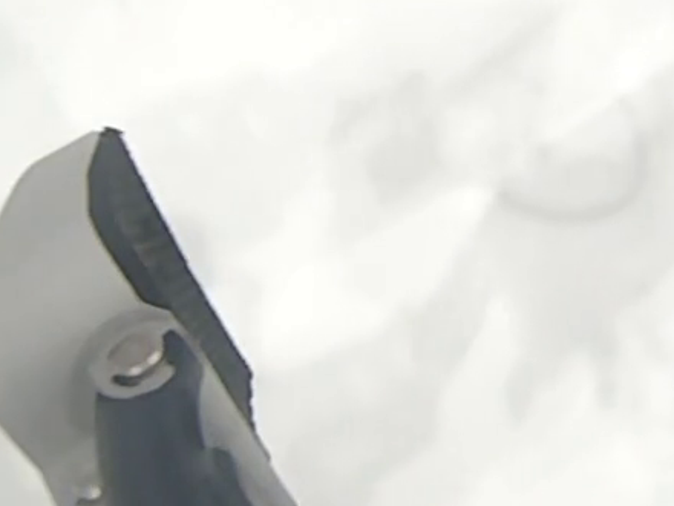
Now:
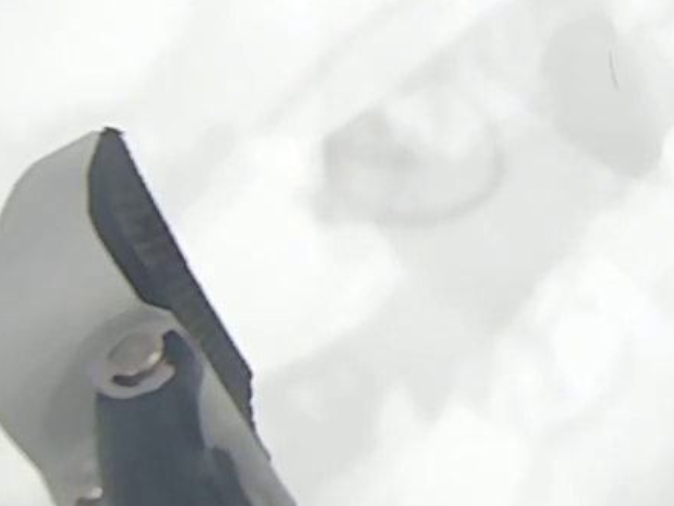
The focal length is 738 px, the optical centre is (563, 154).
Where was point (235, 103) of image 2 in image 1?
[366, 87]
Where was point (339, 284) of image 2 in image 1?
[452, 297]
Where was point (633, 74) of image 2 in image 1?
out of view
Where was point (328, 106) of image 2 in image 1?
[460, 101]
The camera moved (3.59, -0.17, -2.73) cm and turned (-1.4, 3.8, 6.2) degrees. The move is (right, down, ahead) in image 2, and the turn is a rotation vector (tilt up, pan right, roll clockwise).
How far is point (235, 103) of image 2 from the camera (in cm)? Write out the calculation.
Same point in image 1: (366, 87)
Lens distortion: small
With the camera's turn undone = (366, 87) rotated by (1.4, -3.8, -6.2) degrees = (305, 92)
Parallax in x = 305 - 235 = 70 px
Pixels from centre = 305 - 563 = -258 px
Depth = (focal length × move right - pixels from centre × move ahead) / parallax = (738 × 3.59 - (-258) × (-2.73)) / 70 = (2649.42 - 704.34) / 70 = 1945.08 / 70 = 27.8 cm
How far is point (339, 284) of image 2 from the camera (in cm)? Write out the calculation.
Same point in image 1: (452, 297)
Lens distortion: small
With the camera's turn undone = (452, 297) rotated by (1.4, -3.8, -6.2) degrees = (417, 294)
Parallax in x = 417 - 339 = 78 px
Pixels from centre = 417 - 563 = -146 px
Depth = (focal length × move right - pixels from centre × move ahead) / parallax = (738 × 3.59 - (-146) × (-2.73)) / 78 = (2649.42 - 398.58) / 78 = 2250.84 / 78 = 28.9 cm
